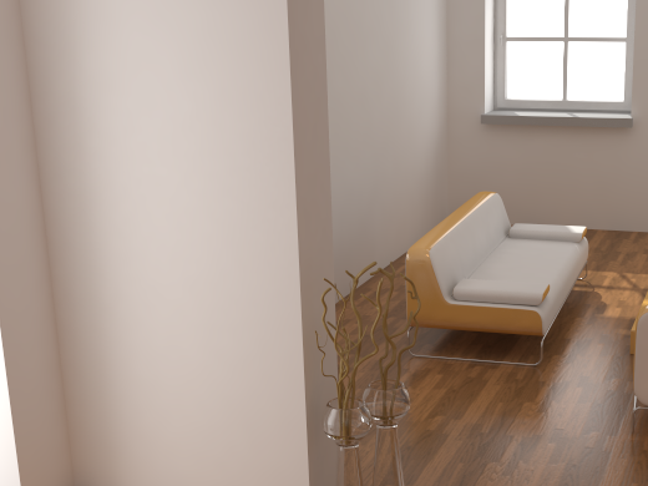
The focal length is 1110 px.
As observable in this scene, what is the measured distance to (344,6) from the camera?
7.60 m

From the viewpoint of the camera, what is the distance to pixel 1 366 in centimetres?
446

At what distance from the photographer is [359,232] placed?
8097mm

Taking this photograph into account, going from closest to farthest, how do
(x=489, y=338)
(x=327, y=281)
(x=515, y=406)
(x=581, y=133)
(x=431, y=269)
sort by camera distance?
(x=327, y=281) → (x=515, y=406) → (x=431, y=269) → (x=489, y=338) → (x=581, y=133)

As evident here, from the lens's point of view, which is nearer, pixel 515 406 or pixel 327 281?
pixel 327 281

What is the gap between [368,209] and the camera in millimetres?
8248

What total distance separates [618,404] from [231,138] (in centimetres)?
266

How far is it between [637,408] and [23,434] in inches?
110

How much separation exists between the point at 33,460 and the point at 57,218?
1.00 meters

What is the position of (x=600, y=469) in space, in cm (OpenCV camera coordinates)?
(126, 103, 490)

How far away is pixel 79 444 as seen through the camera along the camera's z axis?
486 cm

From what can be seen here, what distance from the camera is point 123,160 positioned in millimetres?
4452

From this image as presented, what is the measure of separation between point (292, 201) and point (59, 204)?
40.5 inches

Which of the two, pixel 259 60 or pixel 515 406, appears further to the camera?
pixel 515 406

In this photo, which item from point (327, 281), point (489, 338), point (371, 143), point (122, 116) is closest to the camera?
point (327, 281)

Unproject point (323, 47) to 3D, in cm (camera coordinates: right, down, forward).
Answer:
(0, -76, 438)

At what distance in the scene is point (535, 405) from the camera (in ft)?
18.7

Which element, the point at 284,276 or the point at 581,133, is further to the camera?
the point at 581,133

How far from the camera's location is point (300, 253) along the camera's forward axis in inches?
168

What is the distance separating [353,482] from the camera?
4394 mm

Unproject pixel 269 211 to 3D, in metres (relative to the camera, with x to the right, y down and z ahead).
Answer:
(-0.20, -0.12, 4.26)

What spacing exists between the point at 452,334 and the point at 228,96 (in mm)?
3164

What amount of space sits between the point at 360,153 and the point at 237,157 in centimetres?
384
